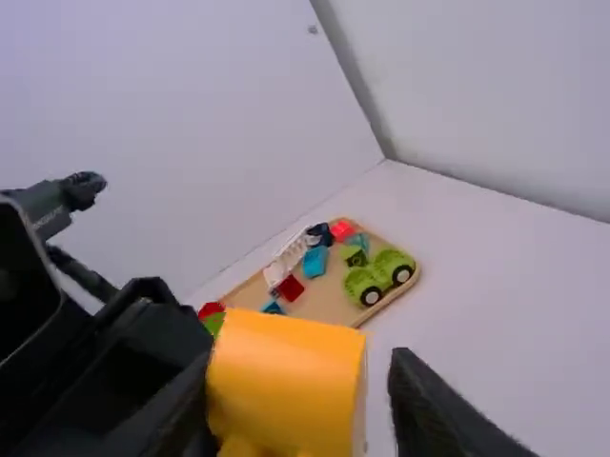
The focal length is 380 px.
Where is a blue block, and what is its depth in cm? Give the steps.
Pixel: (316, 257)
Edge pixels: (302, 261), (326, 261)
Apparent size = 326 - 302 = 24 px
Actual size ~ 3.9 cm
Distance = focal length * actual size / apparent size = 380 * 3.9 / 24 = 61.8 cm
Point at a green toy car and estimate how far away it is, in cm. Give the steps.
Pixel: (367, 283)
Edge pixels: (349, 295), (406, 255)
Apparent size = sqrt((406 - 349)**2 + (295 - 255)**2) = 70 px
Actual size ~ 9.1 cm
Distance = focal length * actual size / apparent size = 380 * 9.1 / 70 = 49.4 cm
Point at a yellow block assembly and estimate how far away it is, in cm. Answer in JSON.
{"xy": [287, 376], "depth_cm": 7.3}
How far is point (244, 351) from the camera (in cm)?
7.7
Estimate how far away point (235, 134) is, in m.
0.734
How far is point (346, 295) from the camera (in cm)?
51.9
